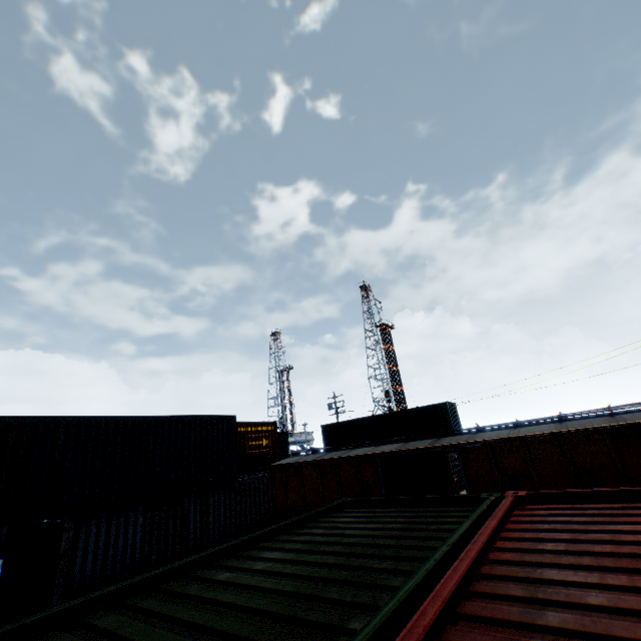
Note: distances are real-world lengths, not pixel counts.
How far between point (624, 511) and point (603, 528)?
2.22ft

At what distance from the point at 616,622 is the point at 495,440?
8251mm

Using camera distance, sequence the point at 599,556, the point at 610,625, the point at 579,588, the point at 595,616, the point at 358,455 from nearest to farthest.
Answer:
the point at 610,625
the point at 595,616
the point at 579,588
the point at 599,556
the point at 358,455

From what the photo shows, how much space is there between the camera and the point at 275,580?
2699mm

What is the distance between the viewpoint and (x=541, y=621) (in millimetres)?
1665

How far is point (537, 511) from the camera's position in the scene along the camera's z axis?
3654 mm

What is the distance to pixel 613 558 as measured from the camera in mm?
2252

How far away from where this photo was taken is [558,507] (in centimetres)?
370

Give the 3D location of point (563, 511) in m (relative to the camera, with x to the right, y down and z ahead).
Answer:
(2.67, 2.09, 3.52)

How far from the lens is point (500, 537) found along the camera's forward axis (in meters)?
3.01

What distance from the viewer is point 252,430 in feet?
66.3

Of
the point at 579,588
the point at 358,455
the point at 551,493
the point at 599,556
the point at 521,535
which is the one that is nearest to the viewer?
the point at 579,588

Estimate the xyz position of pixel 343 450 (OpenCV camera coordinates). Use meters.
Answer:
(0.91, 5.23, 12.91)

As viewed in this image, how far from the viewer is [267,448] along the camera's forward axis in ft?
68.0

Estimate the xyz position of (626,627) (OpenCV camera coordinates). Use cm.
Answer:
(146, 147, 153)

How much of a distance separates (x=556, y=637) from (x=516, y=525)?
1.98 metres

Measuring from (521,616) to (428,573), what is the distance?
22.9 inches

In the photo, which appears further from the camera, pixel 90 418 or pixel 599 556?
pixel 90 418

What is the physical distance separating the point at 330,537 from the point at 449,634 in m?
2.36

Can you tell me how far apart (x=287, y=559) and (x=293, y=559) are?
0.08 metres

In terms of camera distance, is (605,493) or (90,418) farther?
(90,418)

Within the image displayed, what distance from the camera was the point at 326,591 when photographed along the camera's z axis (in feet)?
7.75
